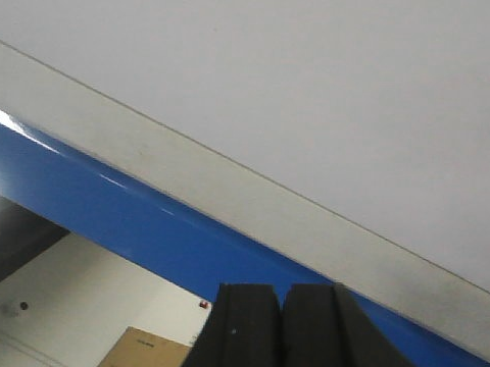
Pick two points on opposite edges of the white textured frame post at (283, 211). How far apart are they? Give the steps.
True size ≈ 2.6 cm
Edges: (267, 245), (294, 192)
Apparent size = sqrt((294 - 267)^2 + (245 - 192)^2) = 59 px
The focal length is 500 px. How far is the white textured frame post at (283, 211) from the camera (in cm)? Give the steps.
Depth = focal length * true size / apparent size = 500 * 2.6 / 59 = 22.0 cm
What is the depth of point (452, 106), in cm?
18.6
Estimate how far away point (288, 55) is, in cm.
19.4
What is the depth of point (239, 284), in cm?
11.2
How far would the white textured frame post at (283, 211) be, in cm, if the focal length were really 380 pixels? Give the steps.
Depth = focal length * true size / apparent size = 380 * 2.6 / 59 = 16.7 cm
